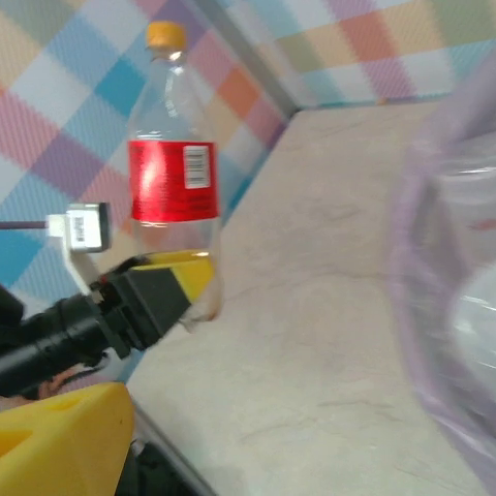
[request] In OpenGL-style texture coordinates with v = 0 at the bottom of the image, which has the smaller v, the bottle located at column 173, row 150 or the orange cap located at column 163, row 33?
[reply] The bottle.
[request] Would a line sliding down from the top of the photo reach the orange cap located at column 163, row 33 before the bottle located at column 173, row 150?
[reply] Yes.
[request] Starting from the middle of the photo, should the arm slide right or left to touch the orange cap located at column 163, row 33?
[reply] Left.
